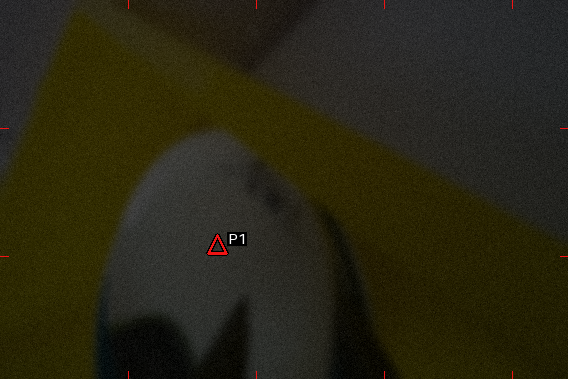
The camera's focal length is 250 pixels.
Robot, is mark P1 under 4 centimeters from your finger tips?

No.

